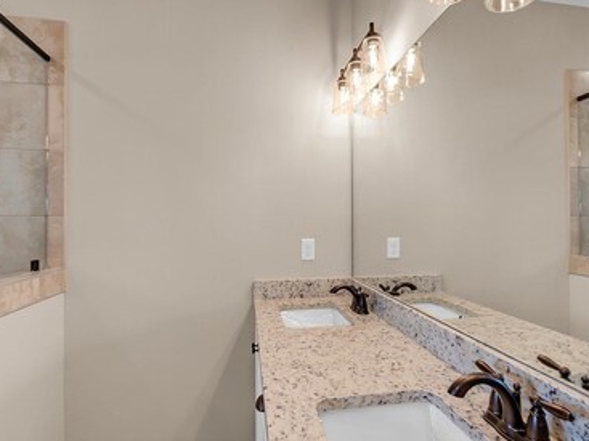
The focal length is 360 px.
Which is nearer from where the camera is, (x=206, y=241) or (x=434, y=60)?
(x=434, y=60)

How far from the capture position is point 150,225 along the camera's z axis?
198cm

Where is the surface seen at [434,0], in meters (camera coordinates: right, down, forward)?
(0.43, -0.67, 1.08)

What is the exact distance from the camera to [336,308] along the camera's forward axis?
181 centimetres

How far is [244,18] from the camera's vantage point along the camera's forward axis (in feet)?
6.76

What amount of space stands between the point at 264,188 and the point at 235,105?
49cm

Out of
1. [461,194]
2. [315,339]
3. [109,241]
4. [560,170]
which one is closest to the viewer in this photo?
[560,170]

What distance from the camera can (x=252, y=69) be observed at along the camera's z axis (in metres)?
2.06

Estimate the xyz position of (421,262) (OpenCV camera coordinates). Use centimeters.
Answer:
(47, 16, 131)

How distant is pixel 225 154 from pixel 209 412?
1.42m

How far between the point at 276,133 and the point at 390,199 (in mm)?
818

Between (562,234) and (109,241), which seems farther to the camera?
(109,241)

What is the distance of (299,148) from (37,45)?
1.41 m

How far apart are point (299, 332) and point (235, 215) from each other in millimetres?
849

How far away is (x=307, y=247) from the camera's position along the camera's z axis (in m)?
2.08

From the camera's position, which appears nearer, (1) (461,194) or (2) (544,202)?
(2) (544,202)

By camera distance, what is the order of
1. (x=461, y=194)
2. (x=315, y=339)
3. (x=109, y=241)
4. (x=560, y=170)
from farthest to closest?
(x=109, y=241) > (x=315, y=339) > (x=461, y=194) > (x=560, y=170)

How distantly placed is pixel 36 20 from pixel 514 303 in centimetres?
245

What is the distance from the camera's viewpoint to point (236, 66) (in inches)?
80.6

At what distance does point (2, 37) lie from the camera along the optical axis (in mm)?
1797

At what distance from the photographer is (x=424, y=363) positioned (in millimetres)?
1083

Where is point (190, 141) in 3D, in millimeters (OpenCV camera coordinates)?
(-562, -427, 2004)

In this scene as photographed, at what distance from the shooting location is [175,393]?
1970 mm
